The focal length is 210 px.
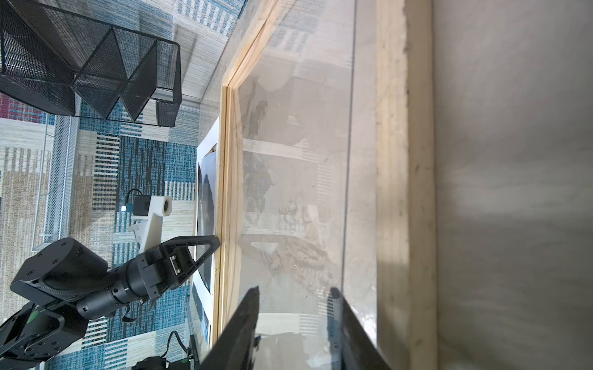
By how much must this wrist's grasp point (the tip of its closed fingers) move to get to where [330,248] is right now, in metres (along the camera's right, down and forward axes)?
(0.026, -0.009, 0.046)

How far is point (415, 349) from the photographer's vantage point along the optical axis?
0.079m

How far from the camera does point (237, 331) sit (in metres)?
0.068

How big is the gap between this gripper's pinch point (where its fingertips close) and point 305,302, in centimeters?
7.8

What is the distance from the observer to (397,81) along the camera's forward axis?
87mm

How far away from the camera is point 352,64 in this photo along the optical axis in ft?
0.431

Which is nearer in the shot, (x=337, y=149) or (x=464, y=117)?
(x=464, y=117)

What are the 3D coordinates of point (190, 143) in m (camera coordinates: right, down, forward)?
(-0.419, -0.151, 0.849)

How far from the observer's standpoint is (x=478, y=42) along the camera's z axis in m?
0.078

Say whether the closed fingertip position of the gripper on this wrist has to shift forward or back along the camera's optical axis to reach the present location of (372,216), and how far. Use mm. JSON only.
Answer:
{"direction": "forward", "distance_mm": 20}

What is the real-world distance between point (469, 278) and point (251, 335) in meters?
0.084

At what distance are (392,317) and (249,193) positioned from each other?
0.728 ft

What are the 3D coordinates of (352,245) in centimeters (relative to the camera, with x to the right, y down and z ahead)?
(3.5, 3.5, 12.5)

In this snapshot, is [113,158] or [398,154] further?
[113,158]

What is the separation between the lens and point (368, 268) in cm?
11.5

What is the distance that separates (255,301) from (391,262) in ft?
0.189

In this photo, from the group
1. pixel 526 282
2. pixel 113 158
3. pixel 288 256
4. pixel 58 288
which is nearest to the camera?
pixel 526 282

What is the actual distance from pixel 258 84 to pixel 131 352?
100.8 cm

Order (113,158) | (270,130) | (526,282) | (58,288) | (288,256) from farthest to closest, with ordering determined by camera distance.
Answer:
(113,158) > (58,288) > (270,130) > (288,256) > (526,282)

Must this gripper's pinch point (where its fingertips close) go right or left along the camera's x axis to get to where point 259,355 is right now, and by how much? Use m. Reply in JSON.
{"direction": "left", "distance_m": 0.036}

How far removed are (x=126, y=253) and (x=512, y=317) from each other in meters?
0.971

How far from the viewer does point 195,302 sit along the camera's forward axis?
1.948ft

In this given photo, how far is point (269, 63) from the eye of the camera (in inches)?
9.45

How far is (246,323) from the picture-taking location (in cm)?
7.2

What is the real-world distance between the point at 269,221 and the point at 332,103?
0.426 ft

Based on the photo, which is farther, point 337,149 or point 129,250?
point 129,250

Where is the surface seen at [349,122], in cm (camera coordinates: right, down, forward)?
(3.6, -3.5, 13.1)
